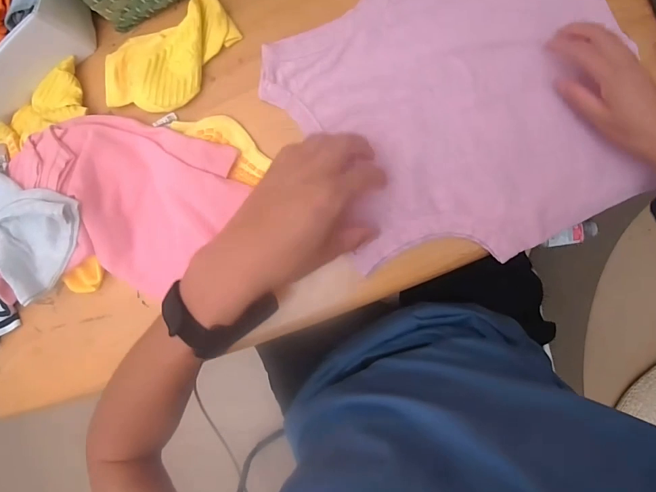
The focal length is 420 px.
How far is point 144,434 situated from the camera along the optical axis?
1.028 ft

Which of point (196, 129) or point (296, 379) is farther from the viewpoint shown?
point (296, 379)

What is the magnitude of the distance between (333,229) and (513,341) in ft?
0.94

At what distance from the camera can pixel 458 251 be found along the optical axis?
378mm

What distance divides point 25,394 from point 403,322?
1.758ft

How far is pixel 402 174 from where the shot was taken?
1.217ft

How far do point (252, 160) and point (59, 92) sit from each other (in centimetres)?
27.2

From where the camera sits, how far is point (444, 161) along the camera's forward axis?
0.37 metres

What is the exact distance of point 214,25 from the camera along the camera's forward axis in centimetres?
37.3

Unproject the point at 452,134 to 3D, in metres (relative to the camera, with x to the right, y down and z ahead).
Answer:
(0.115, -0.102, 0.363)

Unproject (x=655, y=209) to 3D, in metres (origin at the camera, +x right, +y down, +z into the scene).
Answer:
(0.327, -0.036, 0.319)

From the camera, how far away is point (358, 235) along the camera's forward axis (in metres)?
0.34

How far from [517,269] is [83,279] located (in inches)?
23.53

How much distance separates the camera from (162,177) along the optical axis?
39.5 centimetres

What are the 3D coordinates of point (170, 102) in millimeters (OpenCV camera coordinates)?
(-159, -146, 384)

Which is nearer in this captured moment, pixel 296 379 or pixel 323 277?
pixel 323 277

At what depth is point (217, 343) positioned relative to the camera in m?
0.32

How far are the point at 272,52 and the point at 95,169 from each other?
216mm

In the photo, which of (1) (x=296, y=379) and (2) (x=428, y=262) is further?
(1) (x=296, y=379)

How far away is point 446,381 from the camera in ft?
1.15

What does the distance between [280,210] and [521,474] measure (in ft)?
0.79
